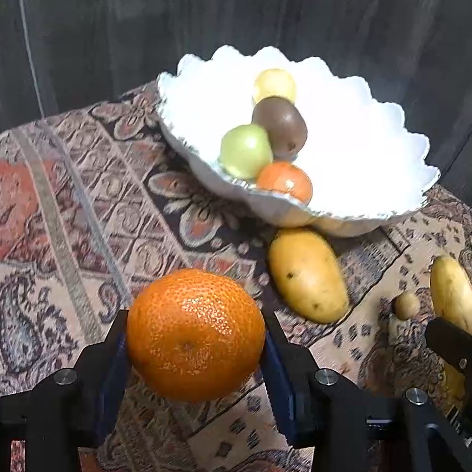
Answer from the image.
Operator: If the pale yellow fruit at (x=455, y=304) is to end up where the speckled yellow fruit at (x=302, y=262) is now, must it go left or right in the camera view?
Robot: Left
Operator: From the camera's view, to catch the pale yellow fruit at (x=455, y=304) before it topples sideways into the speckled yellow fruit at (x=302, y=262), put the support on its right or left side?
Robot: Left
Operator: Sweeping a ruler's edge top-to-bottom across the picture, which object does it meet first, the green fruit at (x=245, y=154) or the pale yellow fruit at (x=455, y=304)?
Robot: The green fruit
